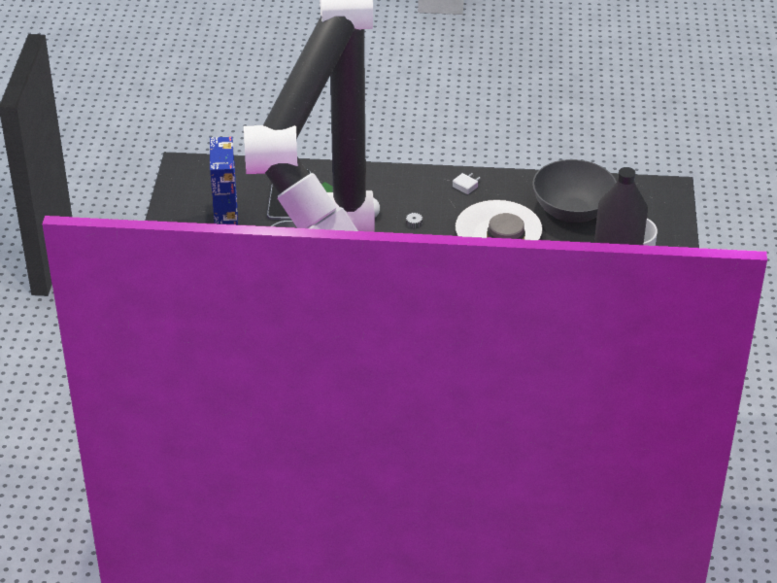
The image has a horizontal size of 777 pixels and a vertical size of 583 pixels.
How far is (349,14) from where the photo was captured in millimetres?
2907

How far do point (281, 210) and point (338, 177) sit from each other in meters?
0.377

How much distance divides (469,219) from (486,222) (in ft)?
0.111

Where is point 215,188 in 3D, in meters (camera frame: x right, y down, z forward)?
(-0.326, -0.192, 3.323)

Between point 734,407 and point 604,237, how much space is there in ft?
1.432

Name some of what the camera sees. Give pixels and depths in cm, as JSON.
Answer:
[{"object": "plug", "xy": [465, 183], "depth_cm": 353.3}]

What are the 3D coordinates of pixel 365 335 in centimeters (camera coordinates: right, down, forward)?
(-3.6, 7.0, 281.5)

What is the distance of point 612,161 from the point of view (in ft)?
16.928

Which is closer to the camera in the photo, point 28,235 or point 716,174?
point 28,235

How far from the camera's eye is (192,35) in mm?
5647

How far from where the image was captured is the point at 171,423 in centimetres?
298.2

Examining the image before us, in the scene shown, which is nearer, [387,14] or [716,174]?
[716,174]

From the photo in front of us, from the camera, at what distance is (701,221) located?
4957 mm

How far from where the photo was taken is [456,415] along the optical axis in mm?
2920

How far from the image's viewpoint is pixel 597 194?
350.8 cm

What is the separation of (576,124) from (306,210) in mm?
2548

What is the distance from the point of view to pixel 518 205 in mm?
3475

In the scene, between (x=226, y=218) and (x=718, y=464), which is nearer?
(x=718, y=464)
